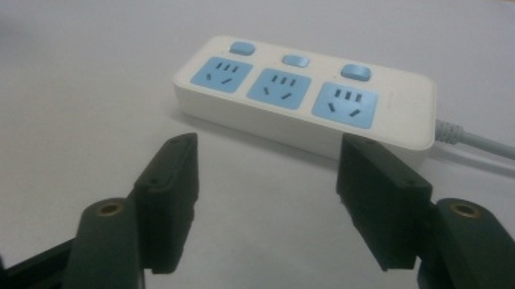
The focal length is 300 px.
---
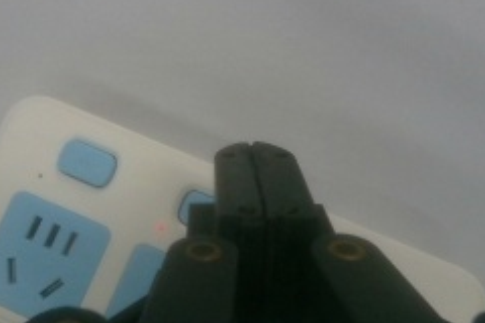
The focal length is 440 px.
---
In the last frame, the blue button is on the left.
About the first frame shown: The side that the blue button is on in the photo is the right.
